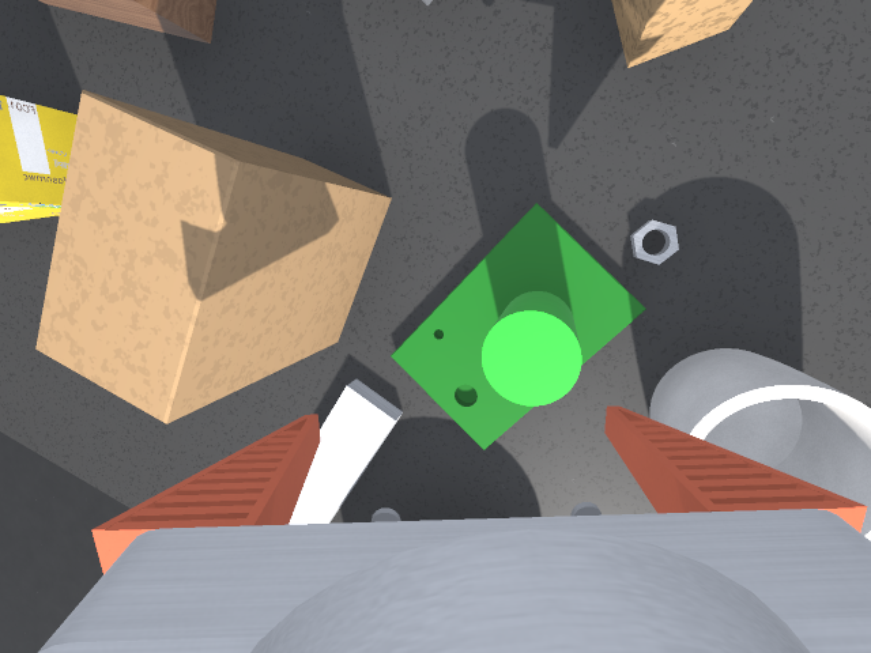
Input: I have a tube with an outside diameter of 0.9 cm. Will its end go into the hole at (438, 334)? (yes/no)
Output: no
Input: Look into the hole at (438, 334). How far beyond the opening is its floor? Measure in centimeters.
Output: 0.6 cm
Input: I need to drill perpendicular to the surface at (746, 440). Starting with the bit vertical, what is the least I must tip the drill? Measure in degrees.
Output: 0°
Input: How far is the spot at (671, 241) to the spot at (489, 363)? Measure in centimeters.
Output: 9.7 cm
